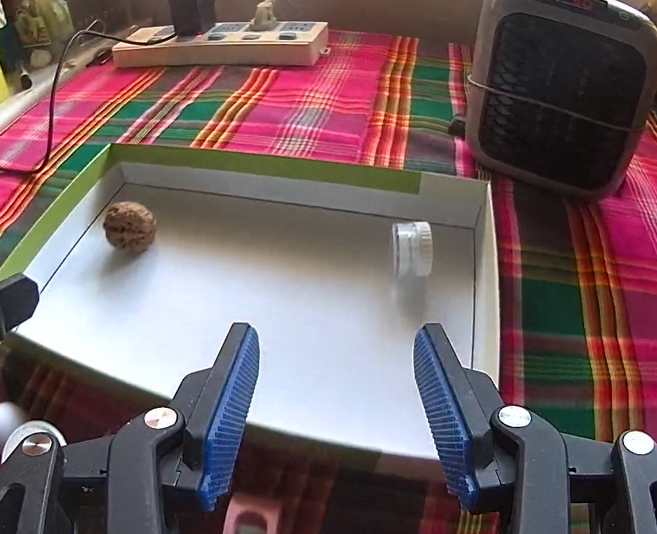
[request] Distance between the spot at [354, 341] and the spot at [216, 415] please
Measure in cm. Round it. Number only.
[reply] 12
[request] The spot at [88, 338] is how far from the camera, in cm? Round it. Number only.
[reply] 20
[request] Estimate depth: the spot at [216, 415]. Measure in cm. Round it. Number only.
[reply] 8
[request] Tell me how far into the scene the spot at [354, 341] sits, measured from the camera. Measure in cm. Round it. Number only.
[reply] 19
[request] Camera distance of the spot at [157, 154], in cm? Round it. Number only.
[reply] 25
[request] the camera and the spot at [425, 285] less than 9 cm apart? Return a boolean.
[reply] False
